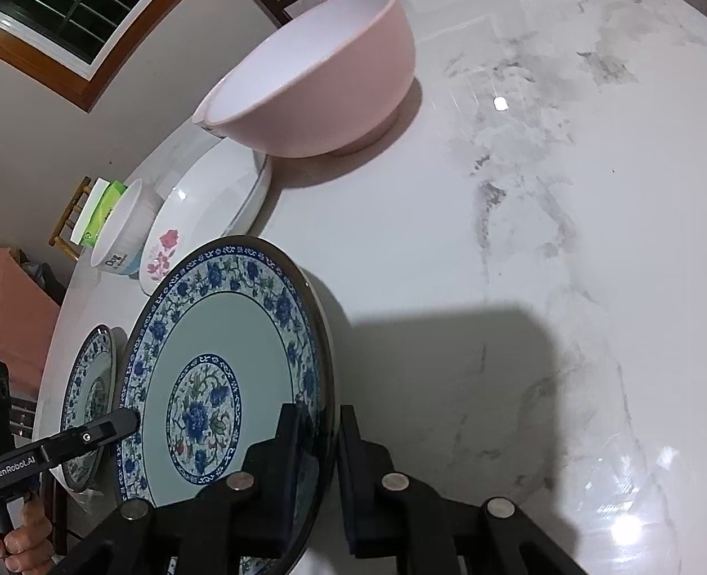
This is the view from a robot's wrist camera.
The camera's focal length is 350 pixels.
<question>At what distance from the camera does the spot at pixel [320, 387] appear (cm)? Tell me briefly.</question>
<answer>From the lens, the spot at pixel [320, 387] is about 11 cm away.</answer>
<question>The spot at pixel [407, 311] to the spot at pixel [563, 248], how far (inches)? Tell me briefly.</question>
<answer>The spot at pixel [407, 311] and the spot at pixel [563, 248] are 3 in apart.</answer>
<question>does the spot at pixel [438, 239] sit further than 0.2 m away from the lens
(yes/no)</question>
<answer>no</answer>
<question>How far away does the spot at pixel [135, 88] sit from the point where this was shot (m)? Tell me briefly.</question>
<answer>The spot at pixel [135, 88] sits 0.95 m from the camera.</answer>
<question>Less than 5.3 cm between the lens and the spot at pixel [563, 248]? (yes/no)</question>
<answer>no</answer>
